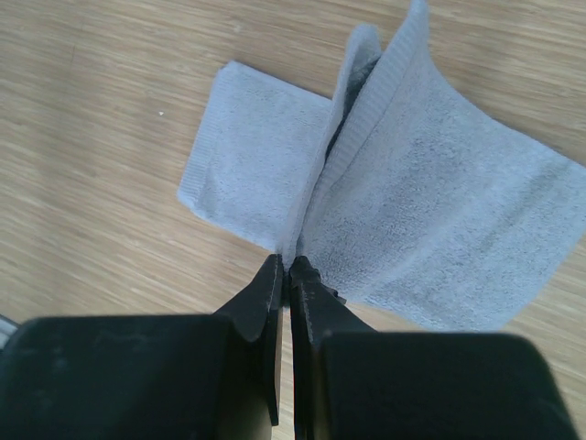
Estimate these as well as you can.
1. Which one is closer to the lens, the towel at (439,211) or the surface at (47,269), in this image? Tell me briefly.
The towel at (439,211) is the nearer one.
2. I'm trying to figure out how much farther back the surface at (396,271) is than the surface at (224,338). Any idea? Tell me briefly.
My estimate is 0.230m.
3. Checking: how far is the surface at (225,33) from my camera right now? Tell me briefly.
It's roughly 0.276m from the lens.
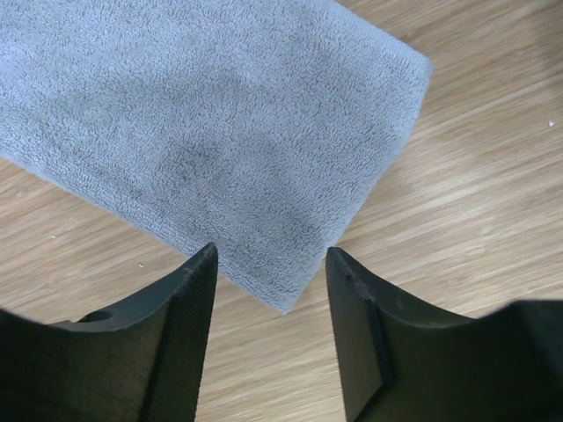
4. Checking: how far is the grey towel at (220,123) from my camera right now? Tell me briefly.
It's roughly 0.160m from the lens.
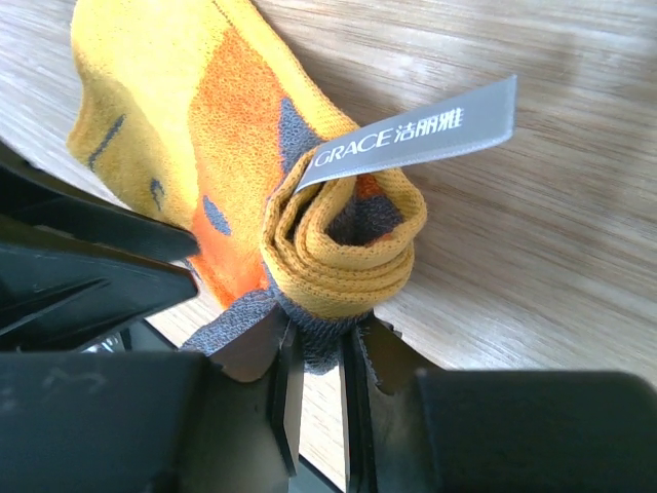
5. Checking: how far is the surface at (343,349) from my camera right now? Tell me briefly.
It's roughly 0.110m from the lens.
